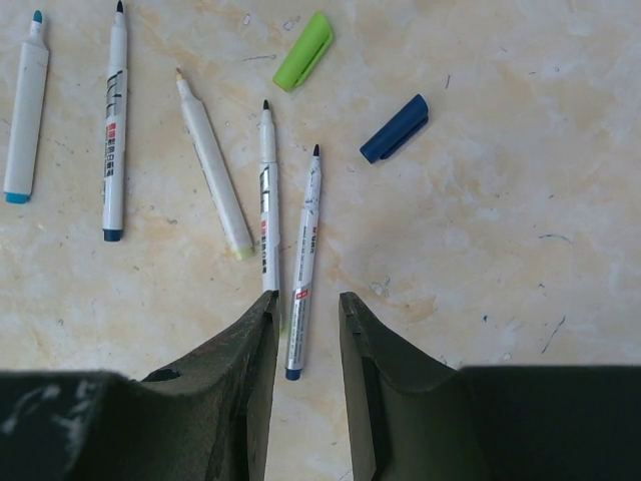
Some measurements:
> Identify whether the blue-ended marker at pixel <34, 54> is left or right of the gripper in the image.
Left.
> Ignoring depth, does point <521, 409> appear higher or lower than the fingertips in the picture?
Lower.
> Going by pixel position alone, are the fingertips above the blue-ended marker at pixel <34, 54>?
No.
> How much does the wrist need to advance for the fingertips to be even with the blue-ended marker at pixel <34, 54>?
Approximately 5.8 inches.
